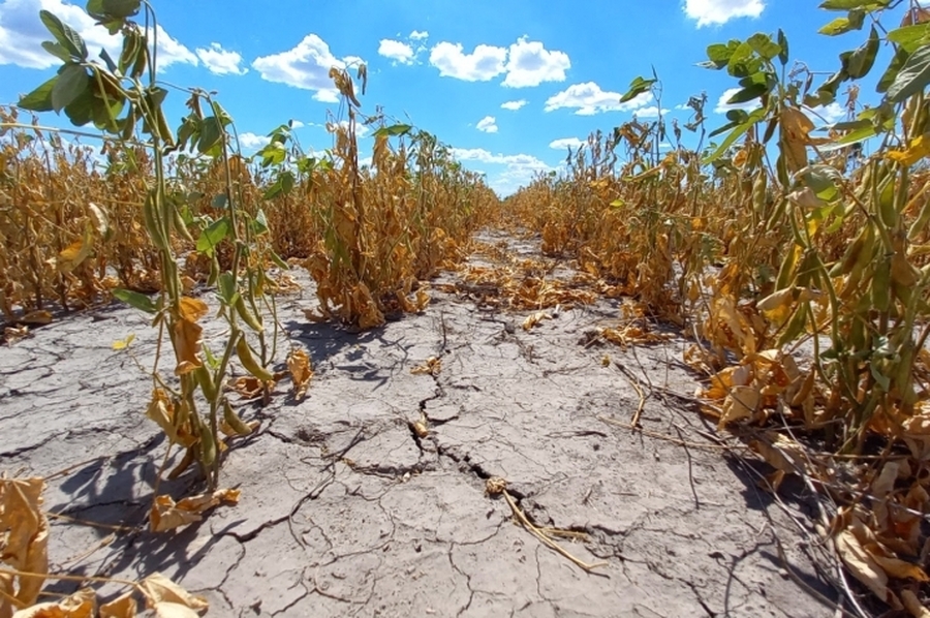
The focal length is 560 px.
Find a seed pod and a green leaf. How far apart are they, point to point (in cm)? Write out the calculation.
Seed pod: pixel (881, 285), depth ~ 43.3 cm
Green leaf: pixel (735, 135), depth ~ 40.7 cm
Gap across the image ~ 16.7 cm
Depth gap = 43.3 - 40.7 = 2.6 cm
Distance = sqrt(gap across the image**2 + depth gap**2) = sqrt(16.7**2 + 2.6**2) = 16.9 cm
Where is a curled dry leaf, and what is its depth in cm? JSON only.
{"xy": [187, 508], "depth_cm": 46.1}
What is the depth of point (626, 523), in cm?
46.6
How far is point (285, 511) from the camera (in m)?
0.48
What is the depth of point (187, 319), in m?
0.43
